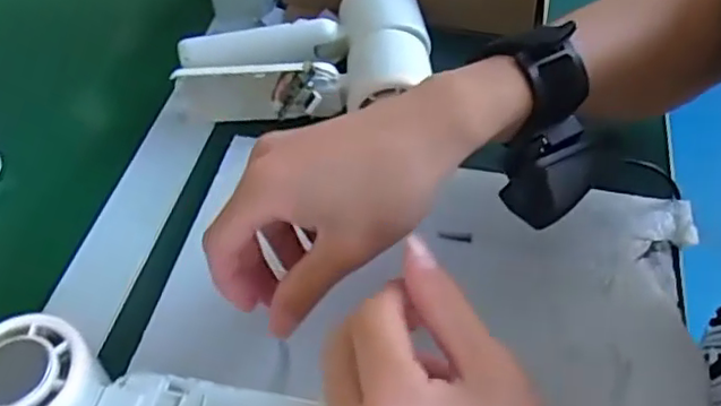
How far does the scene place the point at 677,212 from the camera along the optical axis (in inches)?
15.89

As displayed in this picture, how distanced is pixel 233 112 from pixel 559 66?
0.752 ft

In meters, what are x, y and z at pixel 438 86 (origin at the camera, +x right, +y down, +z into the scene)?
(0.036, -0.054, 0.312)

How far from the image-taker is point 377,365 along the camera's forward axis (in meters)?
0.243

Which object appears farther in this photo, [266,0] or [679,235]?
[266,0]

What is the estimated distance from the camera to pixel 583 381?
339mm

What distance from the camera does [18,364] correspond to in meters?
0.316

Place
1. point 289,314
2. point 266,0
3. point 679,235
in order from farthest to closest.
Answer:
1. point 266,0
2. point 679,235
3. point 289,314

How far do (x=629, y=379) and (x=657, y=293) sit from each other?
0.056m

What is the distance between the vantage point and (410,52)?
1.483 ft

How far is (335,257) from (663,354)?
0.576ft

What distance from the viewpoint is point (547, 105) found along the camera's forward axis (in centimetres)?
32.7

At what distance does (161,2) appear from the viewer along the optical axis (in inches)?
46.68

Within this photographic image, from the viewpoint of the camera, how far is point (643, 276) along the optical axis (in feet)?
1.234

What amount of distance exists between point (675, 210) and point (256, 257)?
246 mm

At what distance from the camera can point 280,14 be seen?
1.770 feet

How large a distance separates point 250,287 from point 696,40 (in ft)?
0.883

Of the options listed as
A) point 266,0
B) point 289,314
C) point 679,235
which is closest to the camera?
point 289,314

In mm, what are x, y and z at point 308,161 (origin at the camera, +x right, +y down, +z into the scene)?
(-21, -18, 288)

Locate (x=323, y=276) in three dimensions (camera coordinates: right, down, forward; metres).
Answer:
(-0.016, 0.031, 0.305)

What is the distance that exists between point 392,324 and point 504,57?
5.67 inches
